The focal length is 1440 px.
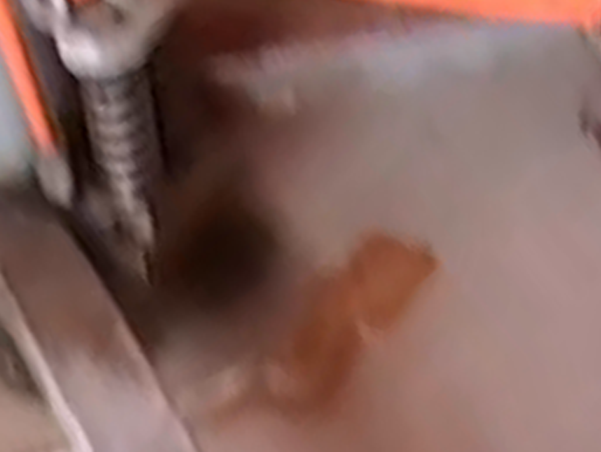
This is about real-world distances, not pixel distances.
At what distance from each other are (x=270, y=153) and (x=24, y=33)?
241 millimetres

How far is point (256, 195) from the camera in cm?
95.8

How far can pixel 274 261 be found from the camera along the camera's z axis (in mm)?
968

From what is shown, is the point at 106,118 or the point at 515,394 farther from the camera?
the point at 515,394

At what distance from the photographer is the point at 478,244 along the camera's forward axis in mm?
958

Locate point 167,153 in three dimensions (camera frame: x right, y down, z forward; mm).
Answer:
(-76, -42, 844)

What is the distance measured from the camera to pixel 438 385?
2.998 ft

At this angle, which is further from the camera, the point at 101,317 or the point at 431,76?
the point at 431,76

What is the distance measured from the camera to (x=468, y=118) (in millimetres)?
971

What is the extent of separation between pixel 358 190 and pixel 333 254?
46 millimetres

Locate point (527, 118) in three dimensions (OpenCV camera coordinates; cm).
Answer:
(15.5, -7.4, 98.0)

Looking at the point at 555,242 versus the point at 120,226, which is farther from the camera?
the point at 555,242

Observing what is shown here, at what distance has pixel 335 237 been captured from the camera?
97.0 cm

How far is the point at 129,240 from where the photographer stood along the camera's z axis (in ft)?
2.734

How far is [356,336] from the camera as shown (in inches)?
36.74

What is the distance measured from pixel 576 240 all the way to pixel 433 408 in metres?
0.158

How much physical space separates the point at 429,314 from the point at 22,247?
273 millimetres

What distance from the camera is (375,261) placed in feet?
3.142

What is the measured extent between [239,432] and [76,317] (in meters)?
0.159

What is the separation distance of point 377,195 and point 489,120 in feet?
0.305

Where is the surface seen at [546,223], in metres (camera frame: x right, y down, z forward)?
(0.166, -0.002, 0.967)
